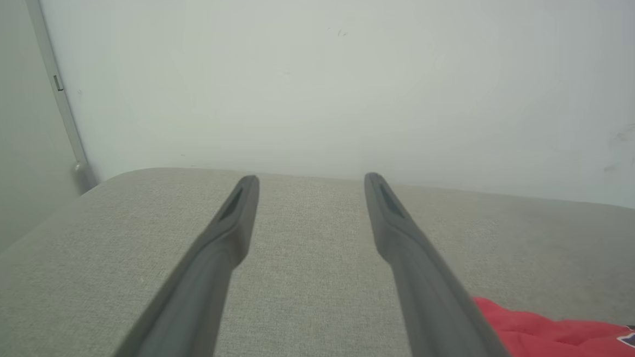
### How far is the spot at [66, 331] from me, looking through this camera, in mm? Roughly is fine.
Roughly 230 mm from the viewpoint.

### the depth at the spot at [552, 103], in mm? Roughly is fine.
Its depth is about 585 mm.

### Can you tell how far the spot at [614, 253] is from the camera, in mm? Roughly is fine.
357 mm or so.

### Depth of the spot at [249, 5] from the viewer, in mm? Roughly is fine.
534 mm or so.

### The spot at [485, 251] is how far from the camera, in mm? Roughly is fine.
345 mm, roughly.

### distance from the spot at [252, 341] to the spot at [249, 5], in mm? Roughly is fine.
Around 591 mm, point to point.

